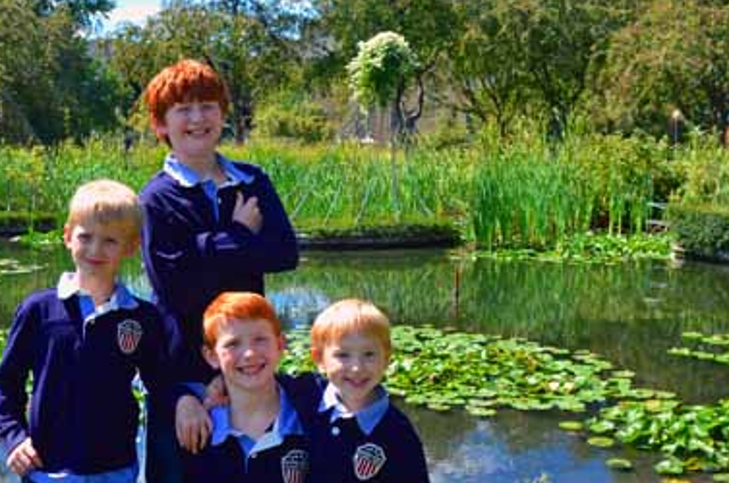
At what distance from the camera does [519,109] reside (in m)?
27.6

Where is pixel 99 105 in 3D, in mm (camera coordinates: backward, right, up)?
(-32581, -9848, 5075)

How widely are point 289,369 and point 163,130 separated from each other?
12.9ft

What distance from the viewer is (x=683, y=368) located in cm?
671

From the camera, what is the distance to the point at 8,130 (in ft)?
87.2

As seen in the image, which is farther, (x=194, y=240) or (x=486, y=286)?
(x=486, y=286)

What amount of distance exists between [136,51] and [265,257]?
1087 inches

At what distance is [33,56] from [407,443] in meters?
27.7

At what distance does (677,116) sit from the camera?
834 inches

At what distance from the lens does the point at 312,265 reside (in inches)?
477

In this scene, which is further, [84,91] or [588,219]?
[84,91]

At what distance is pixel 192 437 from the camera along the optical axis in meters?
2.04

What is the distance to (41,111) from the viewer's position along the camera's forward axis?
2852 centimetres

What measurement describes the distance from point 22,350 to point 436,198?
12894 millimetres

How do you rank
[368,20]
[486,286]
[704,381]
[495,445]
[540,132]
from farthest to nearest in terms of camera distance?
[368,20], [540,132], [486,286], [704,381], [495,445]

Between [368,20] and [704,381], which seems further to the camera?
[368,20]

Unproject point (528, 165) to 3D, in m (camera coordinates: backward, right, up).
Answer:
(-14.15, 2.52, 1.18)

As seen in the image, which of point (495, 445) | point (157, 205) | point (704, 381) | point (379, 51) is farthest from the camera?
point (379, 51)

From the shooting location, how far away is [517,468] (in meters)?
4.69

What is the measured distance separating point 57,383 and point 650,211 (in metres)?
15.1

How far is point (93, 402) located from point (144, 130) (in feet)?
72.0

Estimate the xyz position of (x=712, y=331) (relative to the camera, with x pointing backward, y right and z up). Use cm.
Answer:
(-805, 298, -77)

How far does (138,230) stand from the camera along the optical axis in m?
2.25
